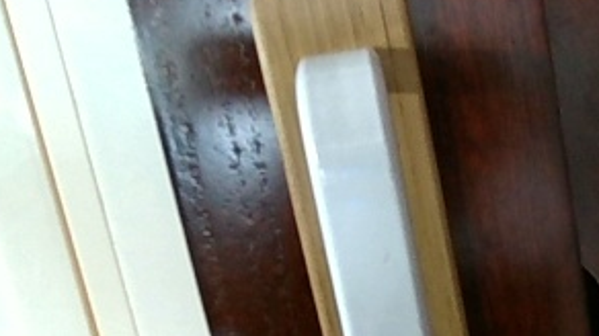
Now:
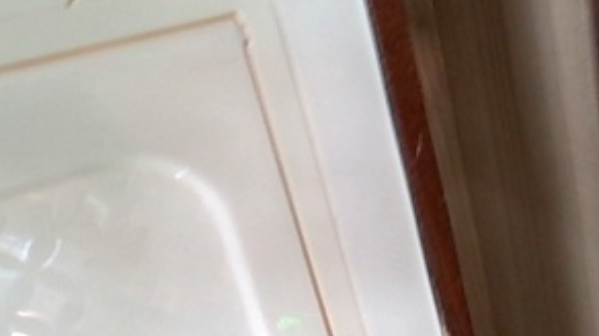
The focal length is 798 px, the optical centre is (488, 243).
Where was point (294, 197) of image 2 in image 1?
[54, 166]
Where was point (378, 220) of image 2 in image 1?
[154, 207]
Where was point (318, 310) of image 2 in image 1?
[80, 300]
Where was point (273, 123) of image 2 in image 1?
[32, 80]
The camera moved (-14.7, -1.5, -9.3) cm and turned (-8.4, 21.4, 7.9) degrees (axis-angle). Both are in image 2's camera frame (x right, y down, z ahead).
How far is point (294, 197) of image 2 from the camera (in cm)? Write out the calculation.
Match in image 1: (54, 166)
Lens distortion: small
Corrected for the turn = (54, 166) rotated by (8.4, -21.4, -7.9) degrees = (-502, 104)
Disparity in x = -502 - 294 = -796 px
Pixels from centre = -502 - 488 = -990 px
Depth = (focal length * move right - pixels from centre * move ahead) / disparity = (798 * (-14.7) - (-990) * (-9.3)) / (-796) = (-11730.6 - 9207) / (-796) = -20937.6 / (-796) = 26.3 cm
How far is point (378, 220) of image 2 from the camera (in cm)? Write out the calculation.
Match in image 1: (154, 207)
Lens distortion: small
Corrected for the turn = (154, 207) rotated by (8.4, -21.4, -7.9) degrees = (-307, 145)
Disparity in x = -307 - 378 = -685 px
Pixels from centre = -307 - 488 = -795 px
Depth = (focal length * move right - pixels from centre * move ahead) / disparity = (798 * (-14.7) - (-795) * (-9.3)) / (-685) = (-11730.6 - 7393.5) / (-685) = -19124.1 / (-685) = 27.9 cm
